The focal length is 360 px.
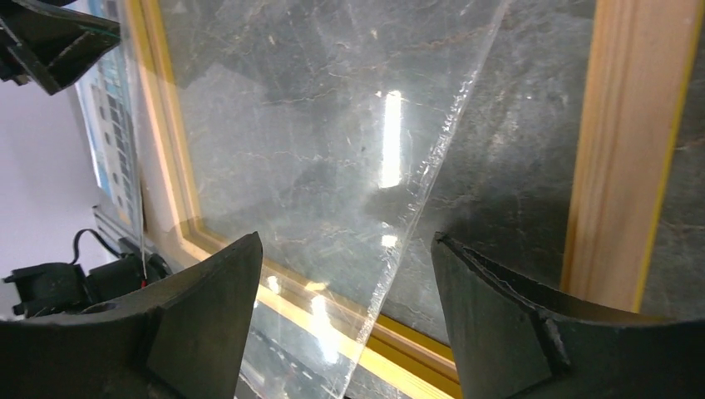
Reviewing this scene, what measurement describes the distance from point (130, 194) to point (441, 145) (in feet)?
1.55

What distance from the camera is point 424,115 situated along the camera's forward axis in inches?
5.59

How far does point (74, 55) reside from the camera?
291 millimetres

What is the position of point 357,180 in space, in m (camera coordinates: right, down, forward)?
(0.003, -0.010, 0.177)

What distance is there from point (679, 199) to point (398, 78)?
9.8cm

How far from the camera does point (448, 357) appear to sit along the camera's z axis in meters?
0.16

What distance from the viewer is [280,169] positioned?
0.725ft

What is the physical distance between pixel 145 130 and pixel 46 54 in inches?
3.88

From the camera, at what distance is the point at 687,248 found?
0.10 metres

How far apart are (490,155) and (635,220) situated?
0.154 ft

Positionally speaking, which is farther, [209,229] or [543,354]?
[209,229]

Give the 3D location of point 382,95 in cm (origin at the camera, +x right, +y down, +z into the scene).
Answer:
(1.3, -4.5, 15.3)

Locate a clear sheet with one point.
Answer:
[332, 125]

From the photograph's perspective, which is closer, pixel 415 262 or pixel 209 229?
pixel 415 262

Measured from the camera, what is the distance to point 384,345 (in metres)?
0.18

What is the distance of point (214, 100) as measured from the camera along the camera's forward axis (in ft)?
0.84

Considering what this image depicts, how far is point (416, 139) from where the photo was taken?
147 mm
